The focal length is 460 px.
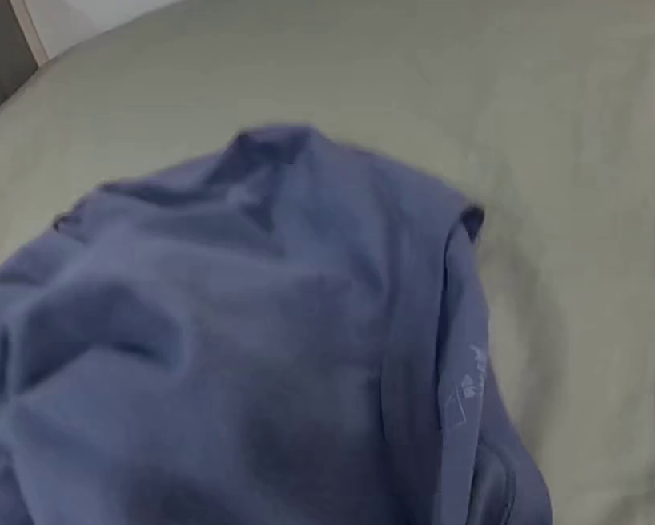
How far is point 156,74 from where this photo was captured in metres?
0.511

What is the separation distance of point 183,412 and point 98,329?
7.5 cm

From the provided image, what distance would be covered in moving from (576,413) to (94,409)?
0.617 ft

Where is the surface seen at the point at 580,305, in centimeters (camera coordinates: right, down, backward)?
(9.9, 1.5, -16.1)

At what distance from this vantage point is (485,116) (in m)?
0.269

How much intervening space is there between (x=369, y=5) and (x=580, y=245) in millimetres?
448

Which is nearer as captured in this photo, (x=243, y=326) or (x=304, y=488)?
(x=304, y=488)

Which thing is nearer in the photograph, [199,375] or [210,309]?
[199,375]

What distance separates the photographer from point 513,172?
0.736ft

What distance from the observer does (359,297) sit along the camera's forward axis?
17.9cm

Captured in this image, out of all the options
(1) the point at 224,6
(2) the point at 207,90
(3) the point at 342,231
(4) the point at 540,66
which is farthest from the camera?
(1) the point at 224,6

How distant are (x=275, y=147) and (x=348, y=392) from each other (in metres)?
0.149

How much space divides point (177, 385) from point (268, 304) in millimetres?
48

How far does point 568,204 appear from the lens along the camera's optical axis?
200mm

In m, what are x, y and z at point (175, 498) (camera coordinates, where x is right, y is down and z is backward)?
(-0.057, 0.076, -0.140)

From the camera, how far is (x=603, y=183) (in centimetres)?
20.5

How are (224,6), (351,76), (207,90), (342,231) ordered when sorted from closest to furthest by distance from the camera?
(342,231) < (351,76) < (207,90) < (224,6)

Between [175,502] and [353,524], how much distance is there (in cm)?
6.2

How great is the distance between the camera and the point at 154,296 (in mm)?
199

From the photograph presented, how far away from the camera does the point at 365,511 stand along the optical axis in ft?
0.422

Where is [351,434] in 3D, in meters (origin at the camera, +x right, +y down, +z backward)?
(0.007, 0.057, -0.147)

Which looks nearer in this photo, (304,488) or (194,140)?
(304,488)

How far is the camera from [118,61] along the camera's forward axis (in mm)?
661
